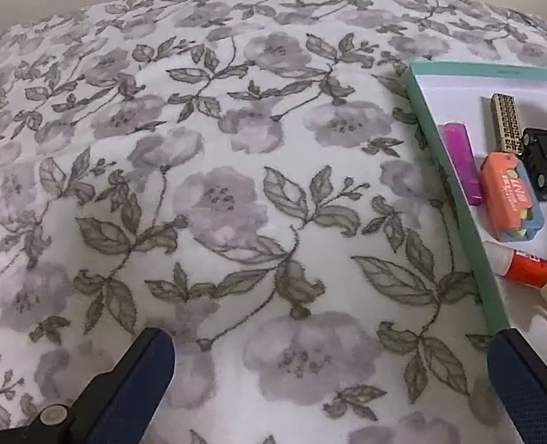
please estimate depth for the spot at pixel [189, 48]
Answer in a sentence.
The range from the camera to the spot at pixel [189, 48] is 404 mm.
Does the spot at pixel [460, 269] appear deeper in the image than the spot at pixel [16, 71]?
no
Give the depth of the spot at pixel [212, 189] relative to the camera. Answer in a sentence.
Along the camera's viewing axis, the spot at pixel [212, 189] is 297 mm out.
Say whether the spot at pixel [524, 360] is located less than 50 mm from the camera that shot this.
no
Give the depth of the spot at pixel [317, 112] relative to the camera. Answer in a sentence.
As far as I can tell, the spot at pixel [317, 112] is 333 mm from the camera.
Give me the depth of the spot at pixel [93, 408]. Answer in a sentence.
The distance from the camera to the spot at pixel [93, 408] is 74 mm.
